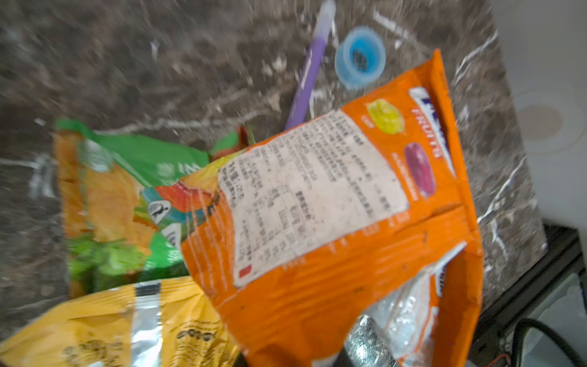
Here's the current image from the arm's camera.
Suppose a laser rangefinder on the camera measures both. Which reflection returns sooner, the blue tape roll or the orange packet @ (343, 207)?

The orange packet.

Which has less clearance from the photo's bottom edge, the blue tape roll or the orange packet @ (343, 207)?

The orange packet.

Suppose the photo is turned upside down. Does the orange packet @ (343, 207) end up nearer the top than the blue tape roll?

Yes.

